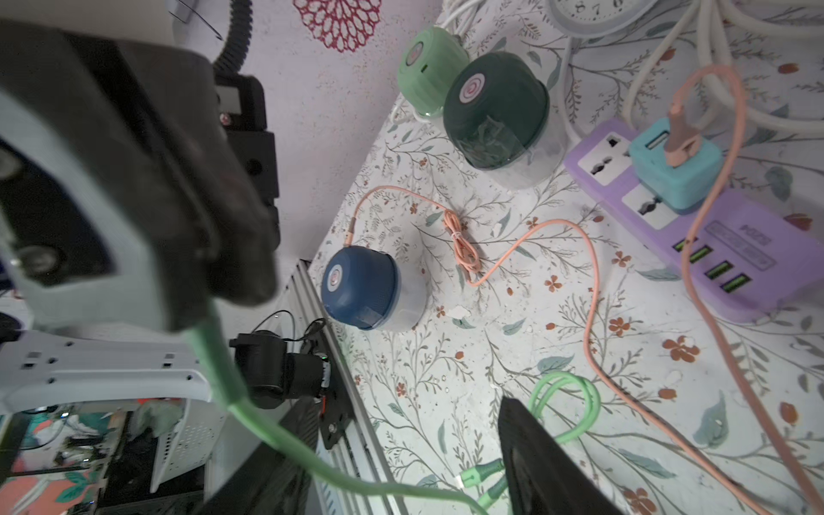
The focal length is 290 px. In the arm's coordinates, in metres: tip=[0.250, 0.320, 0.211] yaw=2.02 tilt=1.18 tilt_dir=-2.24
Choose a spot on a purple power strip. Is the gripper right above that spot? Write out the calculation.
Purple power strip: pixel (713, 232)
Where the gripper would land: (599, 425)
Gap right in the picture: about 0.099 m
Gap up in the picture: about 0.095 m
Picture right, in the arm's axes = (cos(yaw), sin(yaw)) = (cos(2.02), sin(2.02)) = (-0.434, 0.901)
Picture up, in the arm's axes = (-sin(yaw), cos(yaw)) = (-0.901, -0.434)
Move = gap right * picture right + gap up * picture up = 0.099 * (-0.434, 0.901) + 0.095 * (-0.901, -0.434) = (-0.129, 0.048) m
Target = tip + move = (0.250, 0.320) + (-0.129, 0.048) = (0.121, 0.368) m
Length of the move = sqrt((-0.129)^2 + 0.048^2) = 0.138 m
Lined up (within 0.02 m)? 0.138 >= 0.02, so no
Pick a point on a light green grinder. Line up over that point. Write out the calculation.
Light green grinder: pixel (428, 66)
Where the gripper would land: (599, 425)
Gap right in the picture: about -0.046 m
Gap up in the picture: about 0.333 m
Picture right, in the arm's axes = (cos(yaw), sin(yaw)) = (cos(2.02), sin(2.02)) = (-0.434, 0.901)
Picture up, in the arm's axes = (-sin(yaw), cos(yaw)) = (-0.901, -0.434)
Move = gap right * picture right + gap up * picture up = -0.046 * (-0.434, 0.901) + 0.333 * (-0.901, -0.434) = (-0.280, -0.186) m
Target = tip + move = (0.250, 0.320) + (-0.280, -0.186) = (-0.030, 0.134) m
Length of the move = sqrt((-0.280)^2 + (-0.186)^2) = 0.336 m
Lined up to begin with (within 0.02 m)? 0.336 >= 0.02, so no
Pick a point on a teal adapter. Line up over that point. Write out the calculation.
Teal adapter: pixel (675, 174)
Where the gripper would land: (599, 425)
Gap right in the picture: about 0.094 m
Gap up in the picture: about 0.114 m
Picture right, in the arm's axes = (cos(yaw), sin(yaw)) = (cos(2.02), sin(2.02)) = (-0.434, 0.901)
Picture up, in the arm's axes = (-sin(yaw), cos(yaw)) = (-0.901, -0.434)
Move = gap right * picture right + gap up * picture up = 0.094 * (-0.434, 0.901) + 0.114 * (-0.901, -0.434) = (-0.144, 0.035) m
Target = tip + move = (0.250, 0.320) + (-0.144, 0.035) = (0.106, 0.355) m
Length of the move = sqrt((-0.144)^2 + 0.035^2) = 0.148 m
Lined up to begin with (within 0.02 m)? 0.148 >= 0.02, so no
